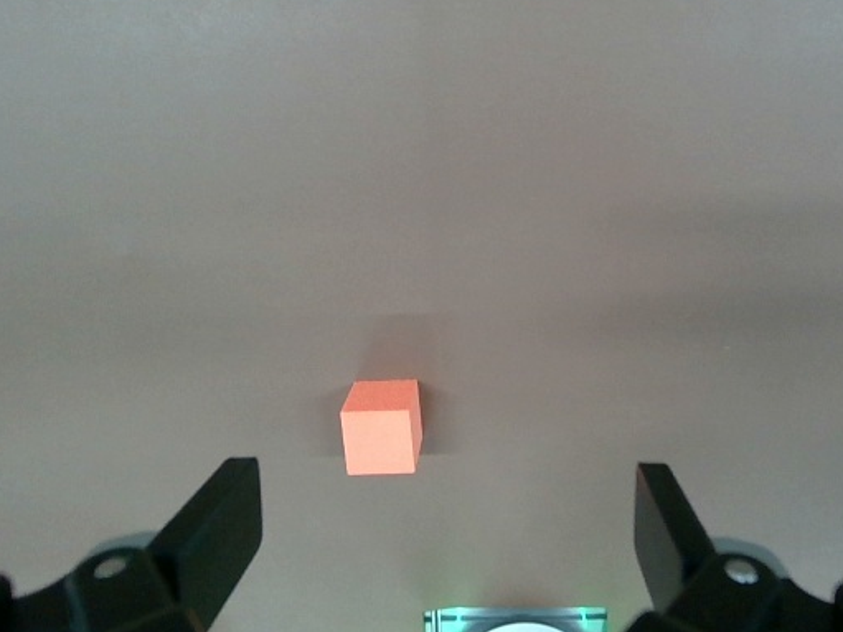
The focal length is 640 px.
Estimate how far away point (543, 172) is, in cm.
55.5
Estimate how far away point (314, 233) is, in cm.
56.8
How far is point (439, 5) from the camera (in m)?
0.52
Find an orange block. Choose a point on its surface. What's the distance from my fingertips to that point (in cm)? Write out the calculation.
Where the fingertips would meet: pixel (453, 474), depth ≈ 16.4 cm
Orange block: pixel (380, 413), depth ≈ 55.3 cm
Forward = object depth - fingertip depth = 55.3 - 16.4 = 38.9 cm
Right of the fingertips ≈ -8.9 cm
Down from the fingertips ≈ 8.9 cm
Straight-line distance = √(forward² + right² + down²) = √(38.9² + (-8.9)² + 8.9²) = 40.9 cm
